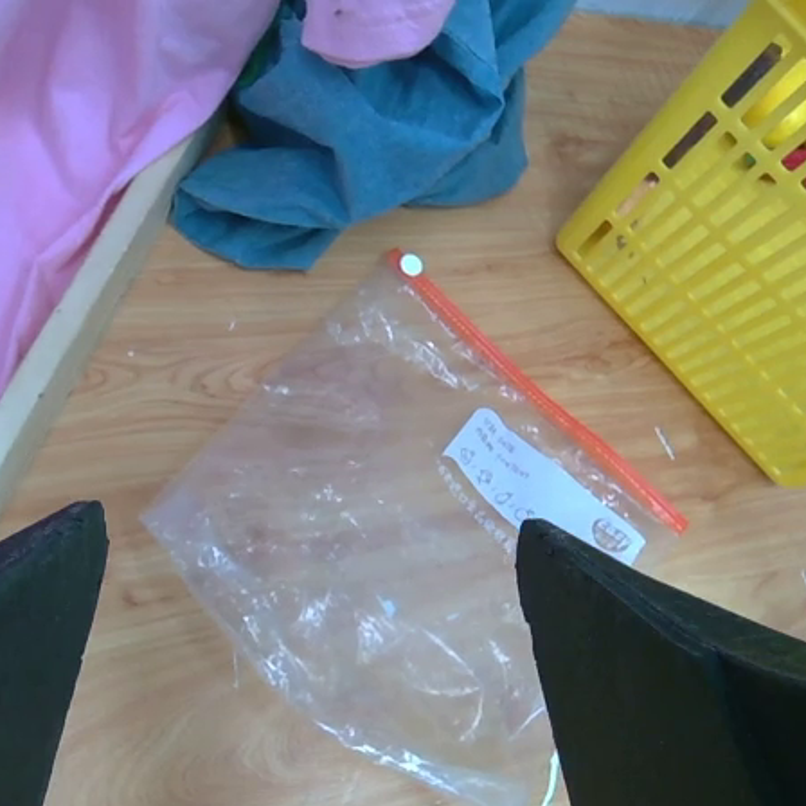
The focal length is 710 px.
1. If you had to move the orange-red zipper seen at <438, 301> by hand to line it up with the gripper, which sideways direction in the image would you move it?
Left.
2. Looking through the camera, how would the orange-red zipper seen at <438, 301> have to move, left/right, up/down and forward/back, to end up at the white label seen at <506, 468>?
Right by 40 mm, down by 113 mm, back by 24 mm.
